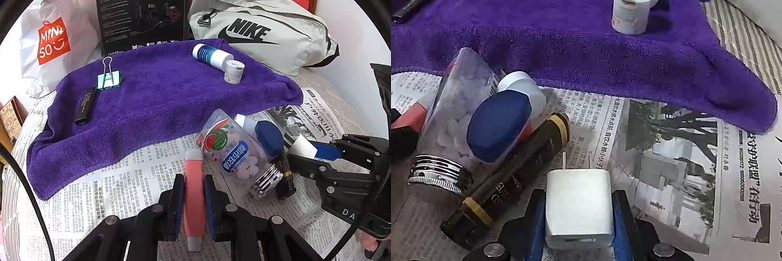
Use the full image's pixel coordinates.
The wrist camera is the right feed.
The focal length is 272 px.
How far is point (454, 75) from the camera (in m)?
0.125
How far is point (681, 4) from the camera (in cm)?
18.6
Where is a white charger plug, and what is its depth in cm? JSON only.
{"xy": [579, 210], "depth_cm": 10.2}
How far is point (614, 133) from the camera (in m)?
0.150
